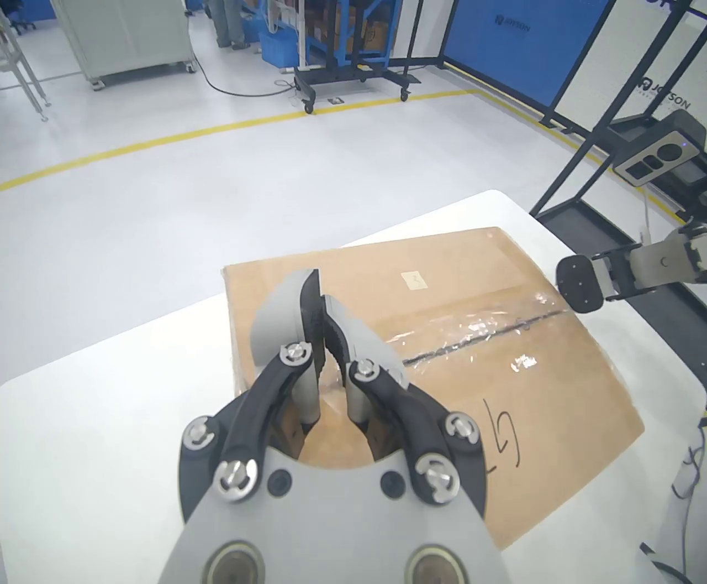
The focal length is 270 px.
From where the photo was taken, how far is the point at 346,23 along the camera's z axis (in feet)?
6.991

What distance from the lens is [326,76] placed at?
2.175 m

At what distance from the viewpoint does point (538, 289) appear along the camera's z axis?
0.835 ft

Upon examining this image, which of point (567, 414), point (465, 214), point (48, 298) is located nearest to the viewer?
point (567, 414)

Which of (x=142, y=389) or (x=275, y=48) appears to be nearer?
(x=142, y=389)

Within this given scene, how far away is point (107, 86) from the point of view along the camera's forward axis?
2.145 metres

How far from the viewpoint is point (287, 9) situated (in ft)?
7.870

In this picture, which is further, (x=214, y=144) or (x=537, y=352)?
(x=214, y=144)

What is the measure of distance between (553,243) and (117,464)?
813mm

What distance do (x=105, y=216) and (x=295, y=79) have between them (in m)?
1.852

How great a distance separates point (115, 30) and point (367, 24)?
2157mm

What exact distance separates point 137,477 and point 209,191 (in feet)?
4.885

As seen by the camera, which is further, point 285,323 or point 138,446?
point 138,446

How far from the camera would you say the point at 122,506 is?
0.254 metres

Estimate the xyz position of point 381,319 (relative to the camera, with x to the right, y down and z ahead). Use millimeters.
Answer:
(36, 19, 217)

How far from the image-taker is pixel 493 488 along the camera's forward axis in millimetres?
163

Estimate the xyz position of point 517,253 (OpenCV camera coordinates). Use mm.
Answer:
(196, -47, 283)

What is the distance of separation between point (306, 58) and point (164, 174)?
210.7 centimetres

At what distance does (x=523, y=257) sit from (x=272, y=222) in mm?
1250

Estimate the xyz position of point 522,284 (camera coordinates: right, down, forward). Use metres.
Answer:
(0.184, -0.012, 0.257)

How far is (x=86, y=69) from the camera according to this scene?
1970mm

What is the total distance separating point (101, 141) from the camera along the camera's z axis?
164.7 cm

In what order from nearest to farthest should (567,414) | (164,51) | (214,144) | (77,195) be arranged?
1. (567,414)
2. (77,195)
3. (214,144)
4. (164,51)
